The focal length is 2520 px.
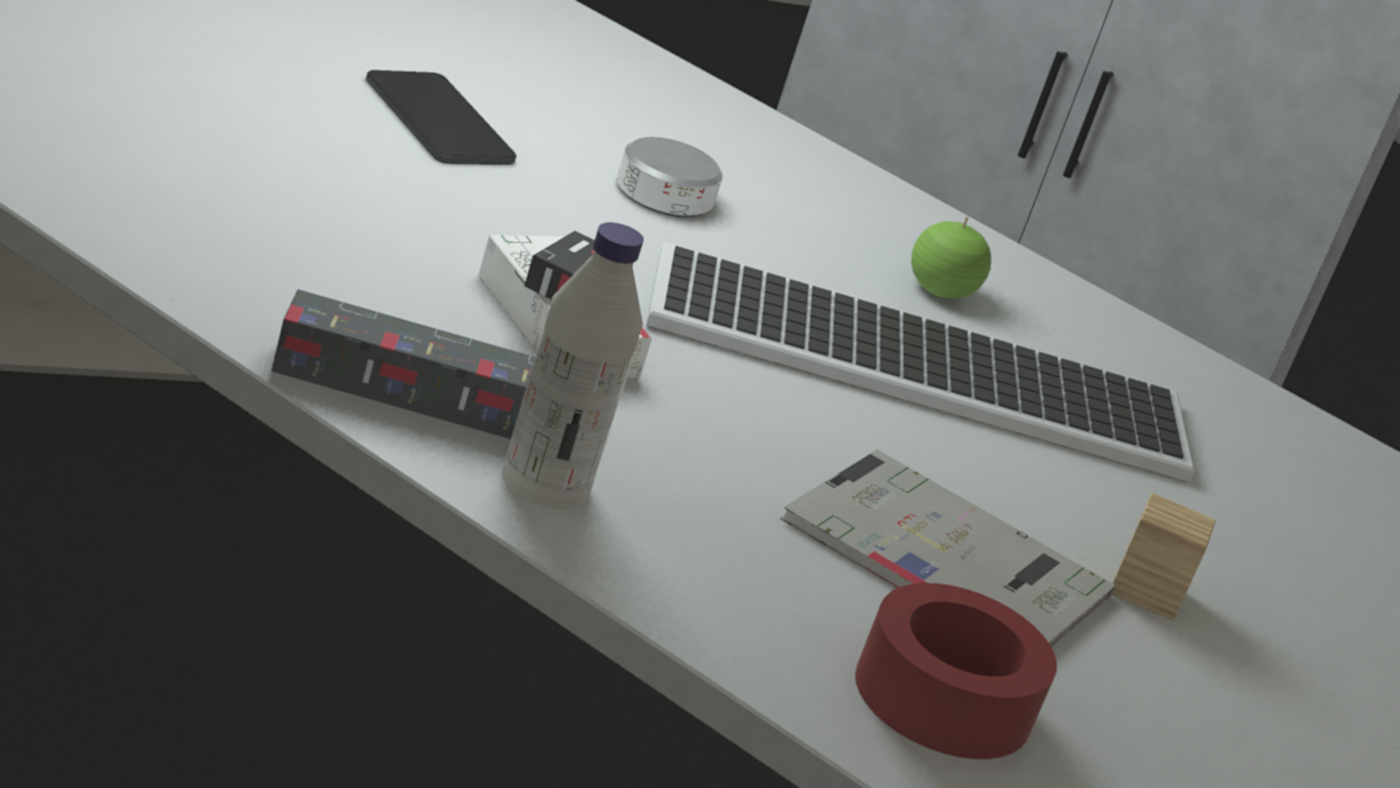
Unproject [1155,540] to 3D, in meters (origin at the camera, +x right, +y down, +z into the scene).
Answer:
(0.312, 0.100, 1.728)

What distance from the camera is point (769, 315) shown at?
1.945 metres

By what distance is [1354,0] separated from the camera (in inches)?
112.90

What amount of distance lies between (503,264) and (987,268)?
440mm

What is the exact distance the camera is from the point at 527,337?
1834 millimetres

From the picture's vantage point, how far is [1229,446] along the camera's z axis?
2.014 m

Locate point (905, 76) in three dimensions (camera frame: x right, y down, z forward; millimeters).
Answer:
(253, -391, 3112)

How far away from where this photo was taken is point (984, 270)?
6.820ft

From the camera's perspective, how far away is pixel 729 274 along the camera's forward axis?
198.5 cm

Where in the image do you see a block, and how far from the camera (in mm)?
[1163, 556], 1731 mm

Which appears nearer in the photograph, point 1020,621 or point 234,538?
point 1020,621

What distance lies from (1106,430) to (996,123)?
120.7cm

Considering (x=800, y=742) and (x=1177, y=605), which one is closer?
(x=800, y=742)

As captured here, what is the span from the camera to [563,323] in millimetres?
1588

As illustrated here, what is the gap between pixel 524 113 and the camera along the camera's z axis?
218.7cm

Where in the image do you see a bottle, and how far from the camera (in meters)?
[578, 375], 1.597 meters

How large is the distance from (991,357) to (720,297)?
0.224 meters

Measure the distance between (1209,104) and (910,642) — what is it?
159.3cm

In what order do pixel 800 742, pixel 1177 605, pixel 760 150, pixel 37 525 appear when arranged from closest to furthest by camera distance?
pixel 800 742 → pixel 1177 605 → pixel 760 150 → pixel 37 525
